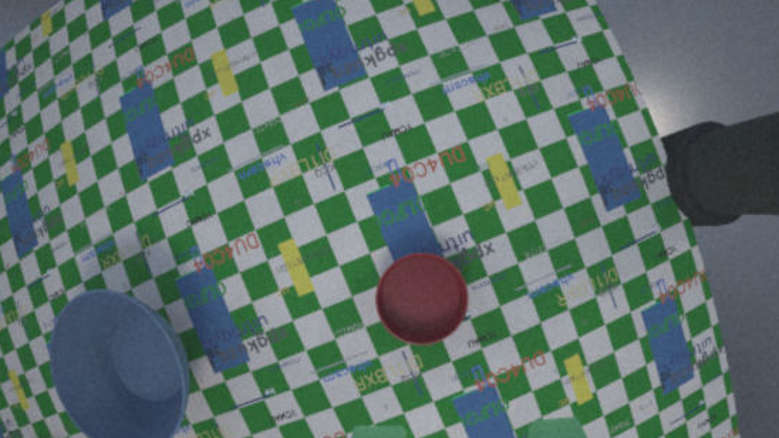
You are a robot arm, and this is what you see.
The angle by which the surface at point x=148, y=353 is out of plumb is 90°.
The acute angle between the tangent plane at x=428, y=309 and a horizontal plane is 0°.
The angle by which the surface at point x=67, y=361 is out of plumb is 21°.
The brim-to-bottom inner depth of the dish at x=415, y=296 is 2 cm.
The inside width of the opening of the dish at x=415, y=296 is 6 cm.
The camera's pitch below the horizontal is 87°.
